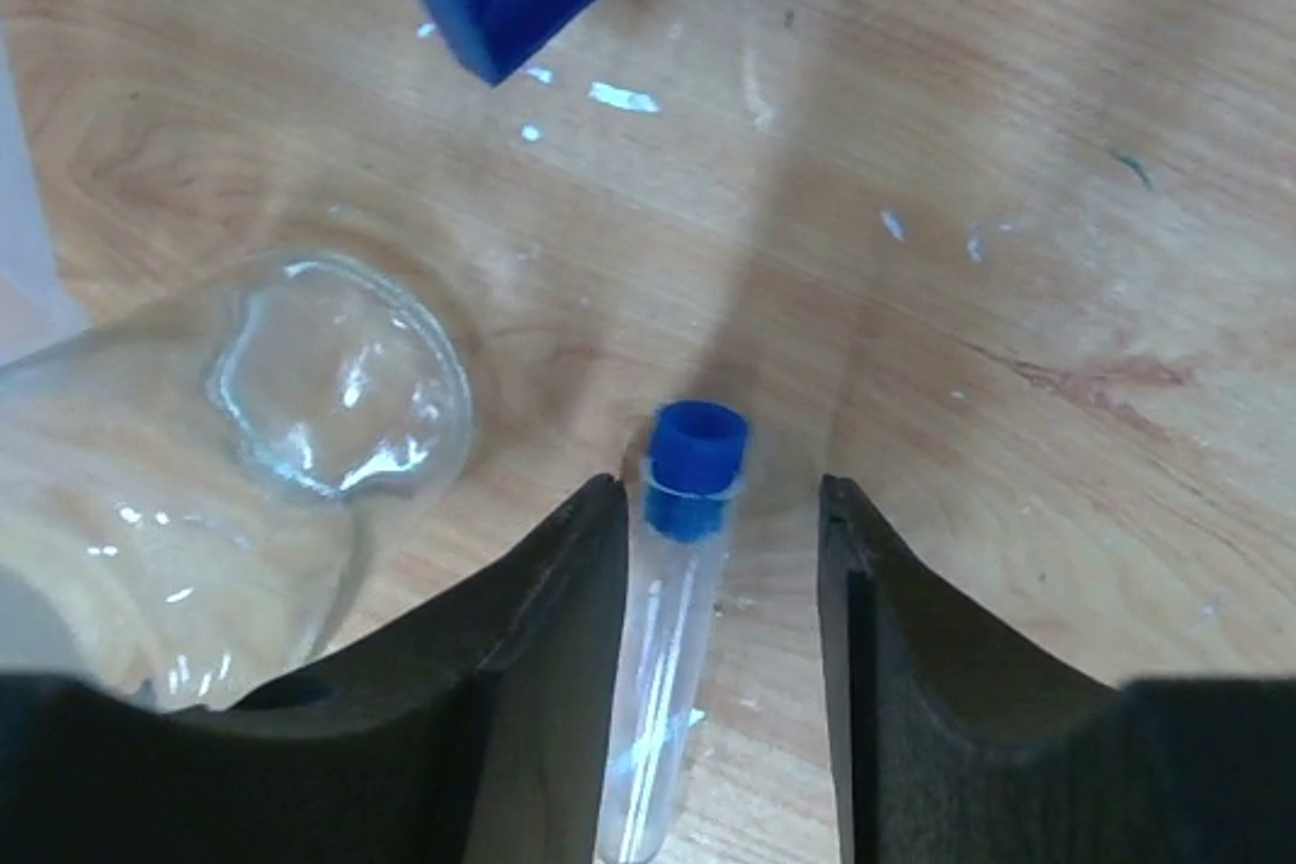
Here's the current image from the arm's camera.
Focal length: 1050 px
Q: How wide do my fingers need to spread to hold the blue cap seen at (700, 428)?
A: approximately 1.3 centimetres
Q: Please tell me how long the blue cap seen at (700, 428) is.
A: approximately 2.0 centimetres
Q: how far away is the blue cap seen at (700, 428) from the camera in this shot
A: approximately 14.5 centimetres
